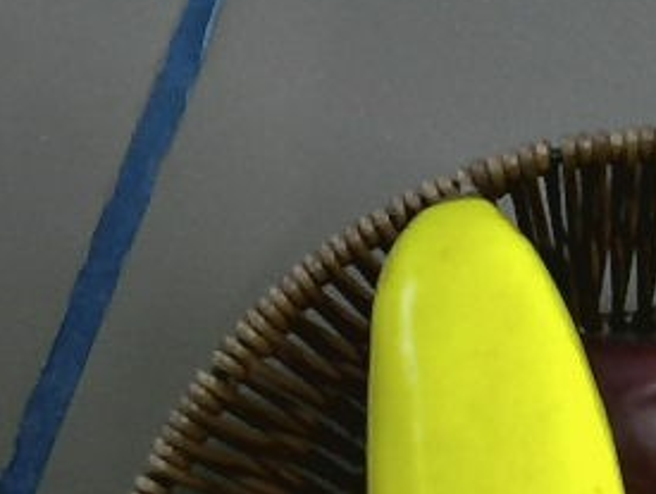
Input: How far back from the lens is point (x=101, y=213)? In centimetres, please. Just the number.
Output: 27.9
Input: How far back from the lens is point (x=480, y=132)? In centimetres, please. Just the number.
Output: 27.2
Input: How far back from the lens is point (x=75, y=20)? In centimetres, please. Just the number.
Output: 28.7
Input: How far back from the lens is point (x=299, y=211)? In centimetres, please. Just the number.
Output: 27.3
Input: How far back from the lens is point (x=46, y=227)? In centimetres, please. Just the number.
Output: 28.0
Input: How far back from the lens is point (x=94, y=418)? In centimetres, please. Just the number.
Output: 27.1
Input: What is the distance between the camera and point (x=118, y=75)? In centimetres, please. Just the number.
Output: 28.4
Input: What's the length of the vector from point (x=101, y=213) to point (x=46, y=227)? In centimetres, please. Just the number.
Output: 1.4
